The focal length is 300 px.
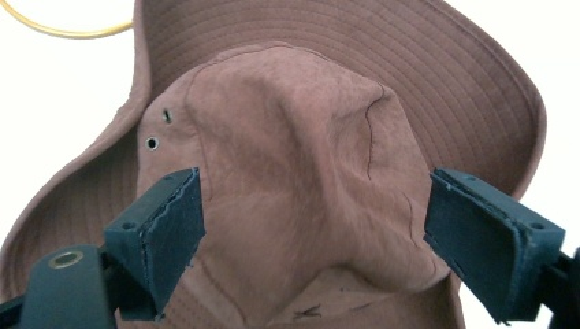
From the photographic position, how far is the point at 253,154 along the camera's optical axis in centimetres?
15.3

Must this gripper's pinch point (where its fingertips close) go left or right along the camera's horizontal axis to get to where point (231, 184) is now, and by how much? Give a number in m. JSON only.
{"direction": "left", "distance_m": 0.040}

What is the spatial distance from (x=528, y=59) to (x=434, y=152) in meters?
0.147

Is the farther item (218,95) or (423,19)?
(423,19)

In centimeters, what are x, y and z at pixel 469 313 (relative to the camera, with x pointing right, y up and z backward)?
(14.8, -12.2, -24.1)

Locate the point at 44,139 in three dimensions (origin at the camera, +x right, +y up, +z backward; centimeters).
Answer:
(-19.8, 2.0, -23.8)

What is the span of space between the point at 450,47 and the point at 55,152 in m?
0.334

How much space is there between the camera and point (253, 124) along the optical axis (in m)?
0.151

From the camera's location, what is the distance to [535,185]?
26.6 centimetres

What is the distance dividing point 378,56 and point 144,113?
0.200 m

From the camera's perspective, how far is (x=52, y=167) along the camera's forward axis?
0.234 m

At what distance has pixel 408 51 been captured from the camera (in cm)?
25.9

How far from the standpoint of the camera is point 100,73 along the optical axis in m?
0.251

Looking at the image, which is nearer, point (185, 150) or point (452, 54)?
point (185, 150)

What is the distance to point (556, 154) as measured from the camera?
0.894ft

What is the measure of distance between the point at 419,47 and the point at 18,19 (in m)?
0.343

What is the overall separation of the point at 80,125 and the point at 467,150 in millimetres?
317

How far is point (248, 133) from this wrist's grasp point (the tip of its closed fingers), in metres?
0.054

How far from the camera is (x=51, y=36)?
0.252m

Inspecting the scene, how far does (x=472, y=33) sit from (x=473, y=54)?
0.016m

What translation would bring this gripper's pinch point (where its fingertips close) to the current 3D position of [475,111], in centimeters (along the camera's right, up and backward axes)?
(14.2, 4.9, -12.7)

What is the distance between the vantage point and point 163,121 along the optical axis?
0.551 ft

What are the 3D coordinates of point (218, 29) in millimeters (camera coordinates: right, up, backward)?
(-60, 113, -250)
